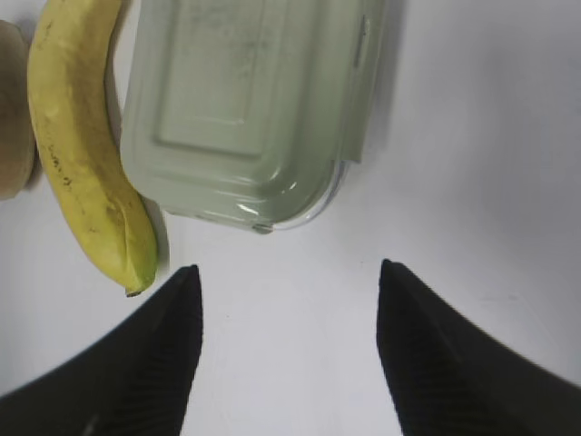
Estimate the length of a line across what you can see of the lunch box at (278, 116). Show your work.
Real span ≈ 10.8 cm
Edges: (123, 116), (369, 116)
Span in the image = 369 - 123 = 246 px
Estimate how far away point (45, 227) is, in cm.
30.3
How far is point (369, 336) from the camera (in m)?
0.205
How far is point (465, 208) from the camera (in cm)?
18.8
